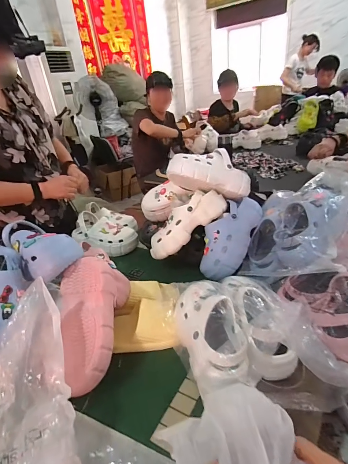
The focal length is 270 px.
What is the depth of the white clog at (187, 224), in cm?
81.9
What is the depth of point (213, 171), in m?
0.761
